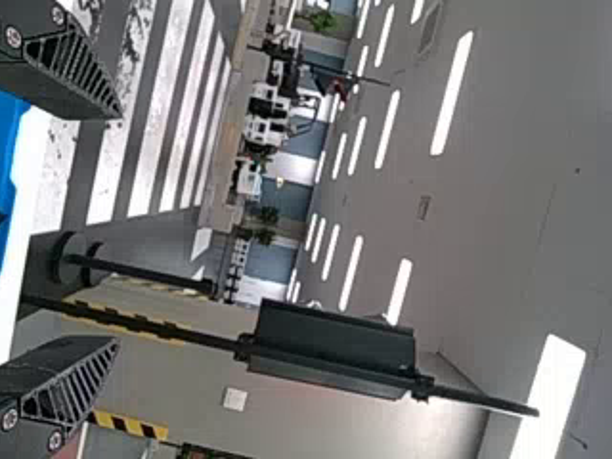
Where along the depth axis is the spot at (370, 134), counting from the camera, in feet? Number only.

26.7

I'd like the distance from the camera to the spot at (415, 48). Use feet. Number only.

21.3

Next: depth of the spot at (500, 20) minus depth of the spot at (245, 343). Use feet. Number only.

7.5

